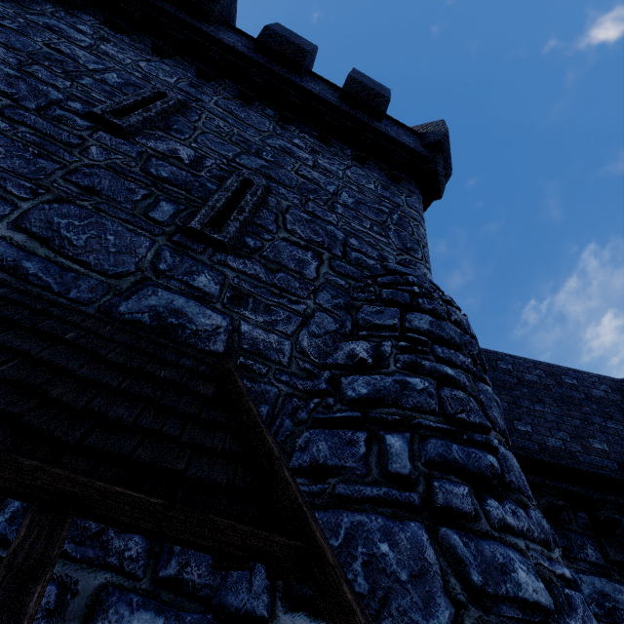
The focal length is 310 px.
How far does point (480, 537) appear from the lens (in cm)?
224

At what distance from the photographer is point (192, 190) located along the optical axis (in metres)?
4.50

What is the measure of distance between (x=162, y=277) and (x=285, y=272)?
4.99 feet

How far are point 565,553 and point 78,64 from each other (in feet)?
38.5

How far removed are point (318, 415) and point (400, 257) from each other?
371 centimetres

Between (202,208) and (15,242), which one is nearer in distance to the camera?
(15,242)

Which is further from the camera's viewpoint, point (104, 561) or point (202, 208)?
point (202, 208)

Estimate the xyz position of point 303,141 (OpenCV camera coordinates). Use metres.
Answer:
(-0.19, -3.89, 7.13)

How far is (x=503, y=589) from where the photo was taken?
6.47 ft

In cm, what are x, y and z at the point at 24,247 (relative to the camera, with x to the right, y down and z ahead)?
(-275, -62, 299)

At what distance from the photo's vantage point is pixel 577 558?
207 inches

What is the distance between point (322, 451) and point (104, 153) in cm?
470

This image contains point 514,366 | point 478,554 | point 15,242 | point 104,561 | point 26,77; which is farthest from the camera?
point 514,366

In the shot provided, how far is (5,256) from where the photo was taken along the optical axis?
9.39 ft

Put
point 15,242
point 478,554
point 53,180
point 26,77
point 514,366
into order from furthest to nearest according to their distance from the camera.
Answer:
point 514,366 → point 26,77 → point 53,180 → point 15,242 → point 478,554

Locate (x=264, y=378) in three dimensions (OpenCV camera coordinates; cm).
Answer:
(-48, 67, 315)

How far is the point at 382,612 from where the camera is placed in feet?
5.89

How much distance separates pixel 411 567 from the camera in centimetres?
195

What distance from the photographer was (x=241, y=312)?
3.53 meters

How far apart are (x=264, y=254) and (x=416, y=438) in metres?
2.89

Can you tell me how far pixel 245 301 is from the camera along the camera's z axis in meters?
3.65

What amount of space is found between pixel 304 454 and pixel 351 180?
5.97 meters

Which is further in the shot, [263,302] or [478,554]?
[263,302]
